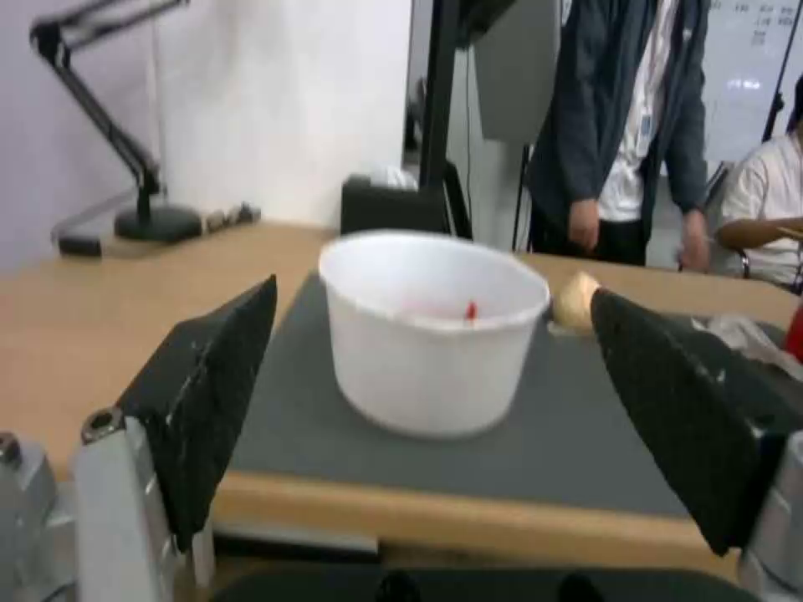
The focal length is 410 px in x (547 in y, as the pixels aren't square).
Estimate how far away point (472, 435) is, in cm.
36.7
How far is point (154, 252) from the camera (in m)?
0.667
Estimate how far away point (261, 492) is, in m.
0.300
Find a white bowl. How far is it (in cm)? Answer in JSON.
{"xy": [430, 330], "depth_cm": 30.6}
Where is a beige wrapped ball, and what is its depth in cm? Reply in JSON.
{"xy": [576, 301], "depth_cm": 55.9}
